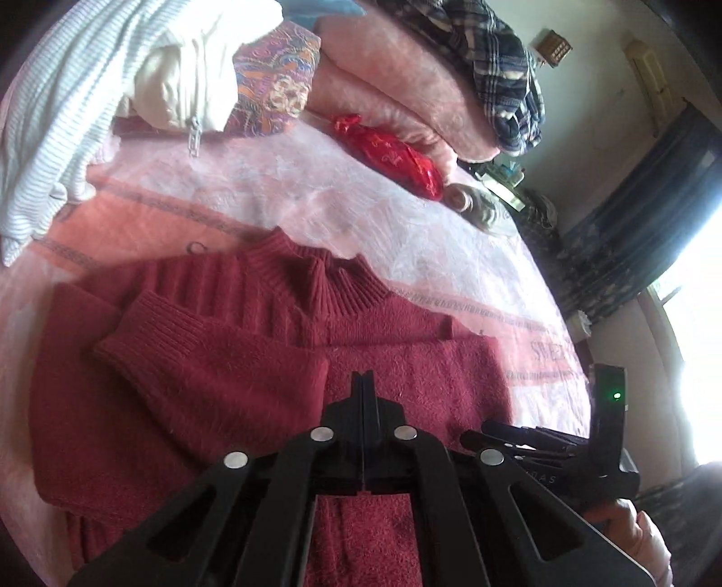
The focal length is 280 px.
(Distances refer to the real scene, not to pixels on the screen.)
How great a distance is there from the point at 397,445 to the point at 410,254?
1.191ft

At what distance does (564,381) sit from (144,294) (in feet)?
2.355

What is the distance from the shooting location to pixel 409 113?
0.544 metres

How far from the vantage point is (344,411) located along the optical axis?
0.091 m

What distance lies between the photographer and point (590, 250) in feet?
5.566

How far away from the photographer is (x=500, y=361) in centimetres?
37.4

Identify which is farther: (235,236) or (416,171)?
(416,171)

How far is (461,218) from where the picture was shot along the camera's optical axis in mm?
599

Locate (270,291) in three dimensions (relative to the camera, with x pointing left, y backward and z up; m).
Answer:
(0.080, -0.237, 0.014)

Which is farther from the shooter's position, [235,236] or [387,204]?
[387,204]

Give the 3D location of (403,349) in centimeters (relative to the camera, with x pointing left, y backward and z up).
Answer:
(-4.5, -28.0, -4.3)

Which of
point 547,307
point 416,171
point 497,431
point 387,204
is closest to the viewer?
point 497,431

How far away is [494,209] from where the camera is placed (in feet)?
2.066

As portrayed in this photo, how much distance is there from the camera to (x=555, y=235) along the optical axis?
1877 mm

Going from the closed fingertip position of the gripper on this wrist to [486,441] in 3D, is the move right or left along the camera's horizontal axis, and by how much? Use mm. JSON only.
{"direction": "right", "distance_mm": 110}

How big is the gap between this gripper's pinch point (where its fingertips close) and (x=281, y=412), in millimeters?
82

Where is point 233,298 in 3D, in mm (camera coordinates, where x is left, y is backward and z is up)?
(106, -216, 7)

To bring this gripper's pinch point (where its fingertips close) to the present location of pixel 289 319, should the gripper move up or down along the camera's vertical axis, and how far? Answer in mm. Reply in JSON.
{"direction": "up", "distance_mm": 24}

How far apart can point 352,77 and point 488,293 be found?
0.573m

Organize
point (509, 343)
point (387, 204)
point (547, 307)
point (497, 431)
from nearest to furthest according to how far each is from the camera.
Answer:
point (497, 431) → point (509, 343) → point (387, 204) → point (547, 307)

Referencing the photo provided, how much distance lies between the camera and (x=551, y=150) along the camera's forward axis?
145.5 centimetres

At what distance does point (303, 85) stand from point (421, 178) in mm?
335

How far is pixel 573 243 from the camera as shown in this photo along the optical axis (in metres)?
1.851

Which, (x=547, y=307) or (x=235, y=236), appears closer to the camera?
(x=235, y=236)

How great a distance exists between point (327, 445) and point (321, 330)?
177 millimetres

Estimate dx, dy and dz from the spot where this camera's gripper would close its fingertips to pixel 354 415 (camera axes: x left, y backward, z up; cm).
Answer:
(0.2, 4.2, -0.2)

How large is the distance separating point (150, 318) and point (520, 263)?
794 mm
